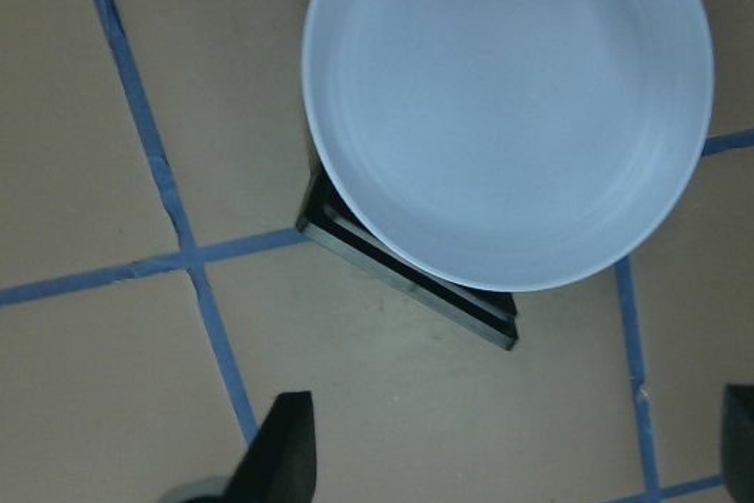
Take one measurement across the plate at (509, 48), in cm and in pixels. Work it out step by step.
Actual size: about 18.7 cm
Opposite edges: (303, 71), (711, 71)
Size in pixels = 711 - 303 = 408 px
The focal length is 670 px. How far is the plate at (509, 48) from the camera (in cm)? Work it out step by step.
Depth = focal length * actual size / size in pixels = 670 * 18.7 / 408 = 30.7 cm
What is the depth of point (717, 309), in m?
0.423
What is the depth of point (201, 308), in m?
0.380
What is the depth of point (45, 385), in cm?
38.3
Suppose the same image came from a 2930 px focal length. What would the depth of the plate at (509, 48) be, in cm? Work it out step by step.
Depth = focal length * actual size / size in pixels = 2930 * 18.7 / 408 = 134.3 cm
